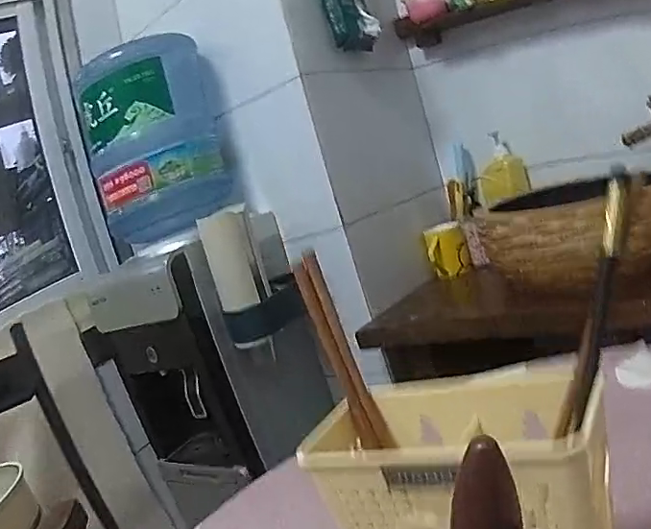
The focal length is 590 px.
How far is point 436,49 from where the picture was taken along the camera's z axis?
51.67 inches

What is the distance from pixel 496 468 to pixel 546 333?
0.78 m

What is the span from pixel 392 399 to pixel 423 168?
1072 mm

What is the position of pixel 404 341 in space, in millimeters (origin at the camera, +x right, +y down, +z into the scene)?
(137, 133, 1014)

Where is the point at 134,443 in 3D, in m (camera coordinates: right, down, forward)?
(-0.439, 0.365, 1.229)

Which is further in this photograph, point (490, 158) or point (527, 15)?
point (490, 158)

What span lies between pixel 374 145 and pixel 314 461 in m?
1.01

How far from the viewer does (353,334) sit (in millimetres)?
1163

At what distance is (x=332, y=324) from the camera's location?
330 mm

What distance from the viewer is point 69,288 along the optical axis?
4.018ft

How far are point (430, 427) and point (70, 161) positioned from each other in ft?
3.92

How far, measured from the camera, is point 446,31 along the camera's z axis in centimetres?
128.4

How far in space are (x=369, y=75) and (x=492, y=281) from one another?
1.697 feet

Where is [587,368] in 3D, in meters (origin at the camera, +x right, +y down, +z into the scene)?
(0.119, 0.046, 0.248)

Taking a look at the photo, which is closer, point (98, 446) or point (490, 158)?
point (98, 446)

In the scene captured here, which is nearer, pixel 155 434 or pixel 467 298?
pixel 467 298

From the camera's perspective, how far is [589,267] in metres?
0.82

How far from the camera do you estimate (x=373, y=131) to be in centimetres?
121.6

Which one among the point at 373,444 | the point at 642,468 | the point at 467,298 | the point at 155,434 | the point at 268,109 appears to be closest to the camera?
the point at 373,444

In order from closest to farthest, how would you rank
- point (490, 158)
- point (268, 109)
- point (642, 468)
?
point (642, 468) < point (268, 109) < point (490, 158)

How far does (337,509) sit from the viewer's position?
277mm

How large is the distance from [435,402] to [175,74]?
947mm

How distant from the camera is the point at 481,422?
0.29 m
